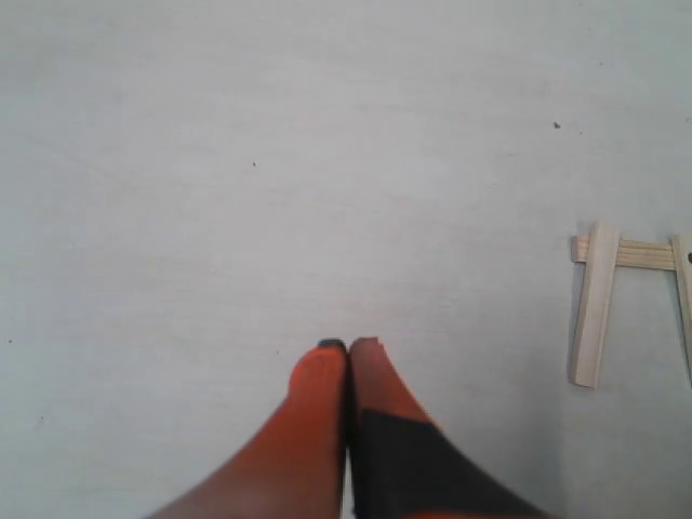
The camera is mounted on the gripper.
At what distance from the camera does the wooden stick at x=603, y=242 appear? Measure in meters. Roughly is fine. 0.37 m
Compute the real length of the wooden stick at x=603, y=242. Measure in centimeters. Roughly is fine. 11 cm
